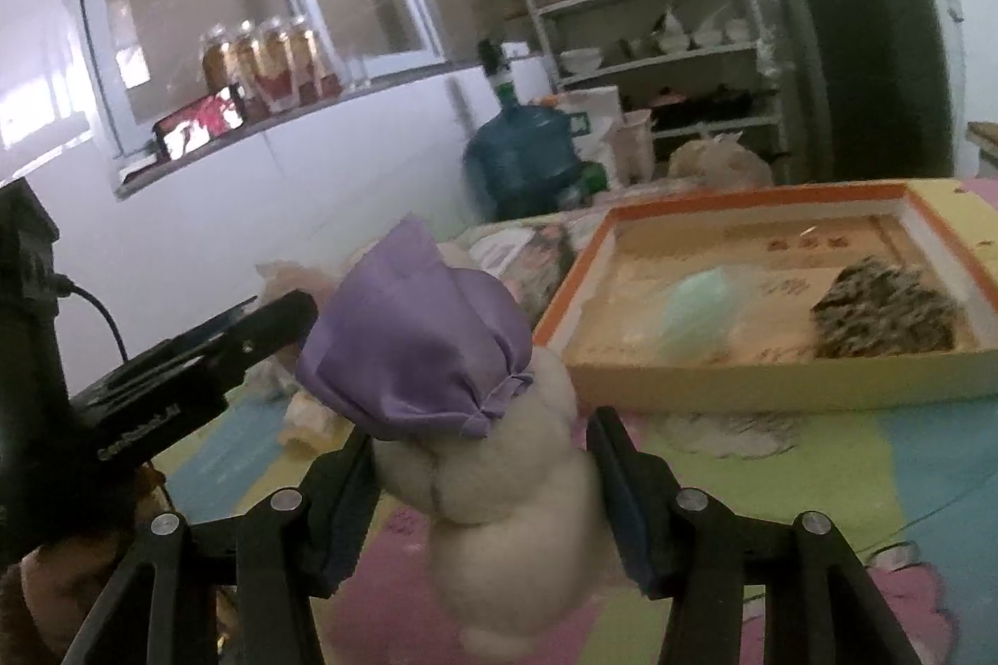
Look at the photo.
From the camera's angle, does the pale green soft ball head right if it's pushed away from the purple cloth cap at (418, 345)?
yes
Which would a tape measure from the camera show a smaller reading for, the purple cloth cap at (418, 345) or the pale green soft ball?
the purple cloth cap
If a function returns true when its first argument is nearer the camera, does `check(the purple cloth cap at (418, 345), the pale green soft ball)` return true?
yes
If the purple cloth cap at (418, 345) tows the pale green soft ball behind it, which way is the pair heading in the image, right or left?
left
